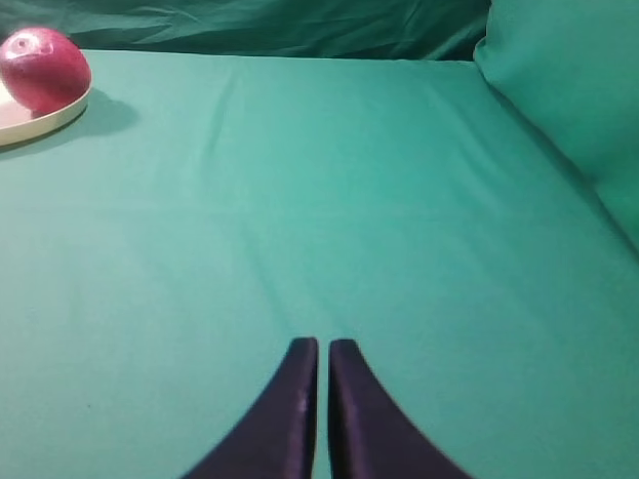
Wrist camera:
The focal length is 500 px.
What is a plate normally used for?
It is normally used for holding or serving food.
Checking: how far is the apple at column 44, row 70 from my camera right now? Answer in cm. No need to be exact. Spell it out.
forty-seven centimetres
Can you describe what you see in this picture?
A dark red, apple-like fruit sits on a pale round plate at the upper left of a surface covered in green cloth, with dark gripper fingers at the bottom edge.
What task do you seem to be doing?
Possibly placing fruit on a plate or picking it up.
